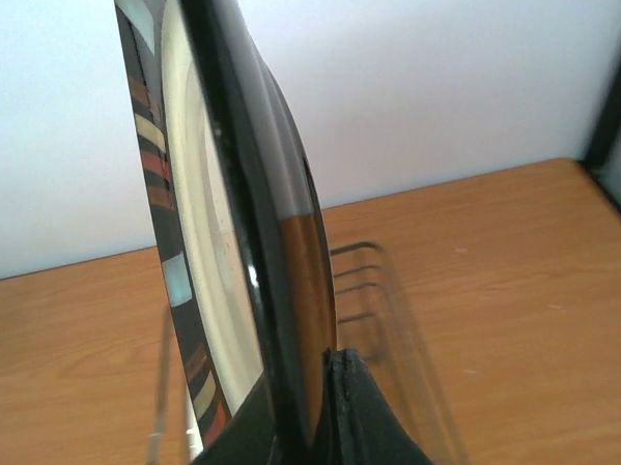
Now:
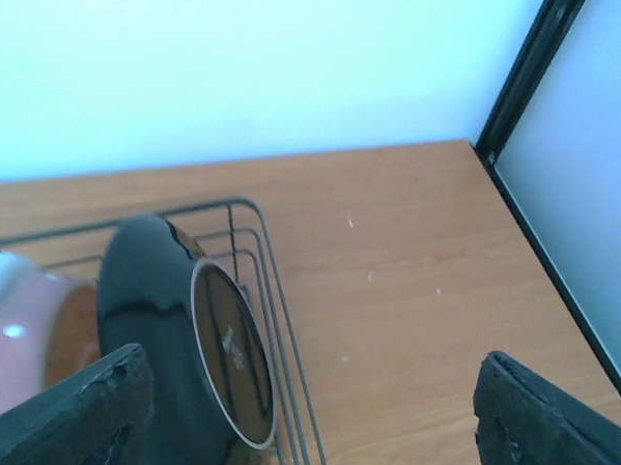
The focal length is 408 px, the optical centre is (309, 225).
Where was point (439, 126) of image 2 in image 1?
[536, 149]
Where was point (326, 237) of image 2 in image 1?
[439, 265]
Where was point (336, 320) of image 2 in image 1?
[457, 338]
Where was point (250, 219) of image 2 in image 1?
[371, 257]
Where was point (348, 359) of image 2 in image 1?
[473, 372]
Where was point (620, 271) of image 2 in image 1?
out of view
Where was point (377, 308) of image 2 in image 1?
[495, 325]
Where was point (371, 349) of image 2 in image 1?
[493, 363]
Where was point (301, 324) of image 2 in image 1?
[426, 343]
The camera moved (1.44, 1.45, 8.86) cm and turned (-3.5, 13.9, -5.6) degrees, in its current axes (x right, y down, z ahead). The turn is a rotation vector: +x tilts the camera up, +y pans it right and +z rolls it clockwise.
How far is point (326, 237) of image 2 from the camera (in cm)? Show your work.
Same point in image 1: (439, 265)
Lens distortion: small
Without the rotation = (439, 265) rotated by (3.5, -13.9, 5.6) degrees = (333, 246)
Disparity in y = 246 − 237 = 9 px, too small to triangulate
Depth by eye ≈ 48.9 cm
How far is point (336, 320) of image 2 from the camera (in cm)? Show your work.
Same point in image 1: (457, 338)
Lens distortion: small
Without the rotation = (457, 338) rotated by (3.5, -13.9, 5.6) degrees = (341, 315)
Disparity in x = 341 − 336 = 5 px, too small to triangulate
Depth by eye ≈ 42.3 cm
